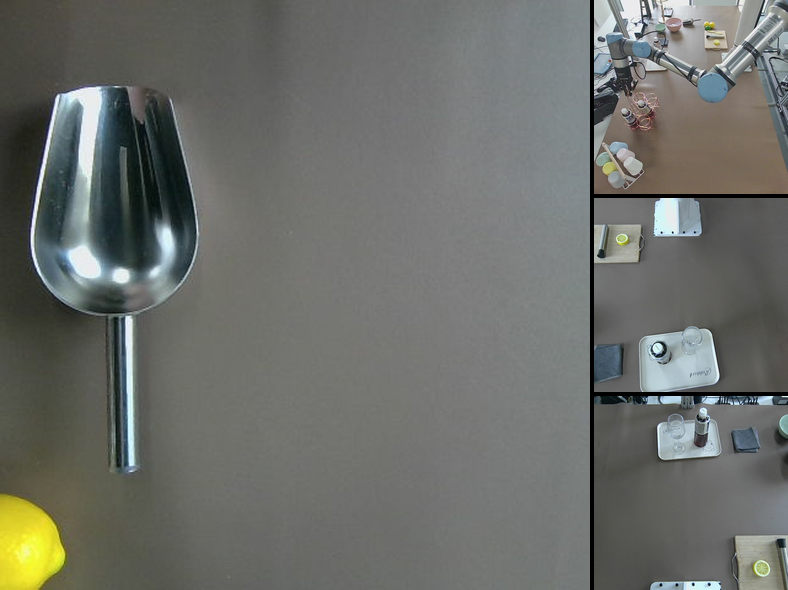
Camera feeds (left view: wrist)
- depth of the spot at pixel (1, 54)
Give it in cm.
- Approximately 36.5 centimeters.
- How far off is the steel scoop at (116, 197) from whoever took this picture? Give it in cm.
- Approximately 36.4 centimeters.
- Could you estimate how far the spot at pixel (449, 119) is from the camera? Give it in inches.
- 15.4 inches.
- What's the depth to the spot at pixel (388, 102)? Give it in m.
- It's roughly 0.387 meters from the lens.
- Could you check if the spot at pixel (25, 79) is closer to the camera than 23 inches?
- yes
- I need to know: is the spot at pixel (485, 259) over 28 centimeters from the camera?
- yes
